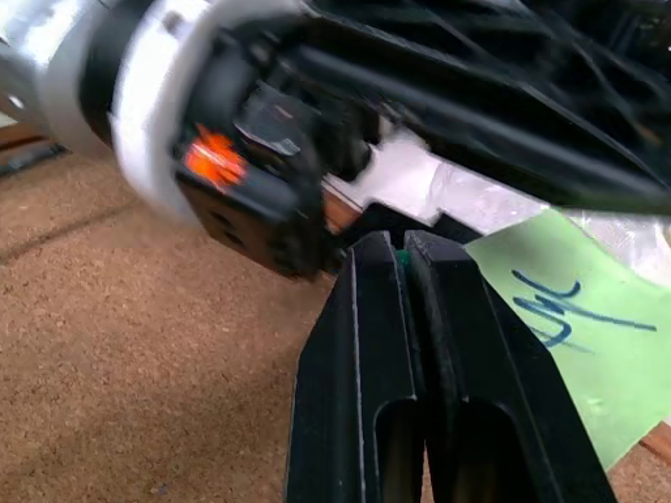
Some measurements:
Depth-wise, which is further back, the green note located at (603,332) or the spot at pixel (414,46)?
green note located at (603,332)
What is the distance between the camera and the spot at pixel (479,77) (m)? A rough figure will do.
0.09
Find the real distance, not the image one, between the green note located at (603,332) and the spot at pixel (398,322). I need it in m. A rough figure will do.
0.08
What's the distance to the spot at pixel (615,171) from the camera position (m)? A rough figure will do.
0.08
